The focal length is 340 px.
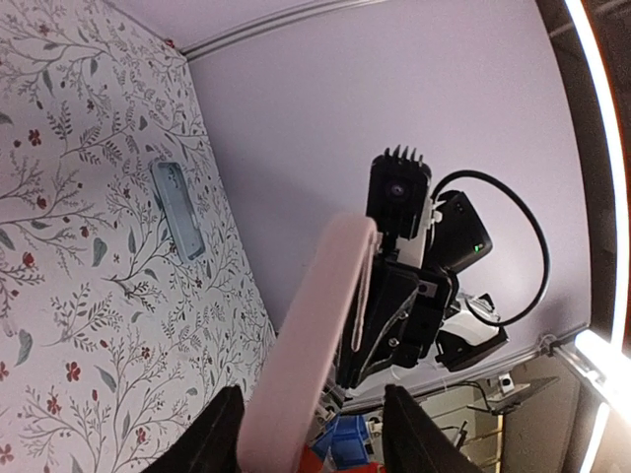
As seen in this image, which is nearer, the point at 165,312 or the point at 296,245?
the point at 165,312

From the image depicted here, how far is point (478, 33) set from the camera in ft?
2.178

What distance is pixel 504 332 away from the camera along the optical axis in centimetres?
45.1

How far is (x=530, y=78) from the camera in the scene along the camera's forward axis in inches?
26.79

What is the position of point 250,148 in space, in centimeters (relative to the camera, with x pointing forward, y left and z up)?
(73.7, 14.0, 18.9)

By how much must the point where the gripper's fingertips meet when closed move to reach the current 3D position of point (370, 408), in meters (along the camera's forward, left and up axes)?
(0.760, -0.162, -0.447)

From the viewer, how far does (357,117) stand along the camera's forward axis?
0.721 meters

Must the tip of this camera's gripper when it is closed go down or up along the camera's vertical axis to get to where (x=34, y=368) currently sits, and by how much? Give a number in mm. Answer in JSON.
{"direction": "down", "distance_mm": 44}

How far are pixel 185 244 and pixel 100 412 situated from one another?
278 millimetres

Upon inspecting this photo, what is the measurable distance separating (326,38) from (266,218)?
0.443 metres

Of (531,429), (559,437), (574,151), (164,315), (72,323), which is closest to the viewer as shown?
(72,323)

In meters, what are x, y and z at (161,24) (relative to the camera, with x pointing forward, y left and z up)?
(0.520, 0.293, 0.402)

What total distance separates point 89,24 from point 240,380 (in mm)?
571

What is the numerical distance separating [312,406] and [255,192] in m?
0.708

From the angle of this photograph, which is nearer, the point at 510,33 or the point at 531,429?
the point at 510,33

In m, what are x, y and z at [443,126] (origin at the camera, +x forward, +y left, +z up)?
(0.718, -0.303, 0.245)

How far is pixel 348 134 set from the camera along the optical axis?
728 mm

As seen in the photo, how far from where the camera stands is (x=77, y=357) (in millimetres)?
213

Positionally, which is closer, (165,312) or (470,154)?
(165,312)

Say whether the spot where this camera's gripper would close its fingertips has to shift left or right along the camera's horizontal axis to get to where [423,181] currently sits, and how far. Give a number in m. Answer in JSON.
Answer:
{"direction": "right", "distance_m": 0.063}

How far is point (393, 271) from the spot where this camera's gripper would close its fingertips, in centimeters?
12.9

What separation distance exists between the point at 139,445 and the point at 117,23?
546mm

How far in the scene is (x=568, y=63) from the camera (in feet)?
6.192

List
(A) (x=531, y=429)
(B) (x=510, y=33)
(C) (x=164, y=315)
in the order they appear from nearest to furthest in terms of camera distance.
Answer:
1. (C) (x=164, y=315)
2. (B) (x=510, y=33)
3. (A) (x=531, y=429)

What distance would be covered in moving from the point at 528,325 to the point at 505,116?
1.921 ft

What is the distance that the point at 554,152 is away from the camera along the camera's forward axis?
0.718 meters

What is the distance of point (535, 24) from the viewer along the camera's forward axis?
64.5 centimetres
